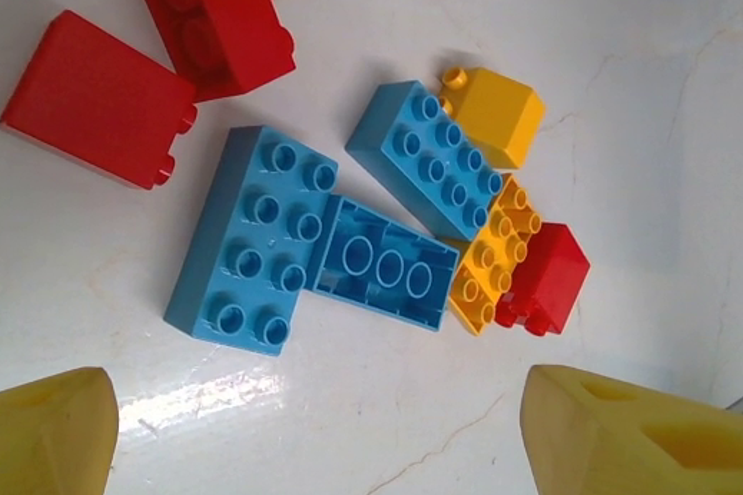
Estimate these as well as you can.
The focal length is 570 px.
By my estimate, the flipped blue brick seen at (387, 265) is 7.8 in from the camera.
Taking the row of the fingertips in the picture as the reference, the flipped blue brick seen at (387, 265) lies above it.
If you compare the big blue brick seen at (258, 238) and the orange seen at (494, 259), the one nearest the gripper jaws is the big blue brick.
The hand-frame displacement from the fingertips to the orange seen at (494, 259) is 2.9 in to the right, 2.1 in down and 4.9 in forward.
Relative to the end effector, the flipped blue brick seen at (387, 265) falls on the right.
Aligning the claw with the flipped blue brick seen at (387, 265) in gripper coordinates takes 1.0 in to the right and 1.5 in down.
